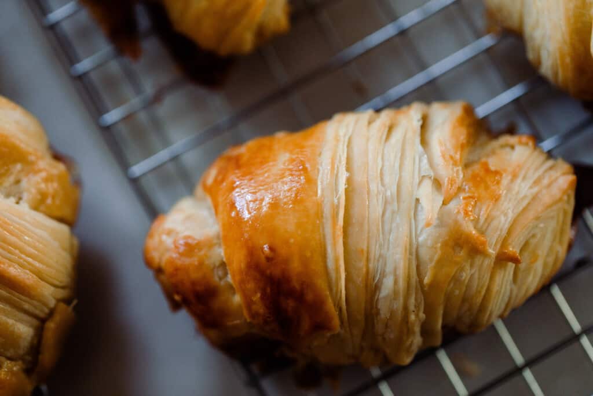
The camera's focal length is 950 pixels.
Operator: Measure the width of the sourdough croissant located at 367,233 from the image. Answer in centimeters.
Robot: 6.9 cm.
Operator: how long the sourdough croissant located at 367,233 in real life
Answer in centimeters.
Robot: 12.0 cm.
